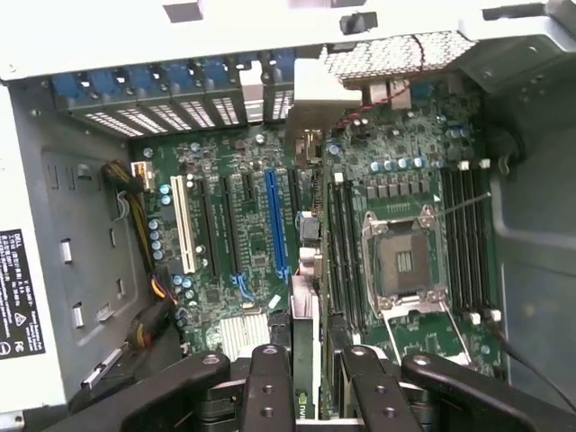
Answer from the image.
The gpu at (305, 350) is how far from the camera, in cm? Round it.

approximately 13 centimeters

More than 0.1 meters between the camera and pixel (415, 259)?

yes

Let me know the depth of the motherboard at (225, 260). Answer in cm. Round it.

approximately 32 centimeters

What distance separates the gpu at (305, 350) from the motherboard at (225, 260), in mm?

approximately 202 millimeters

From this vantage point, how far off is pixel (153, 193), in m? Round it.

approximately 0.32 meters

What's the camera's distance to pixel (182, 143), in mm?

approximately 317 millimeters

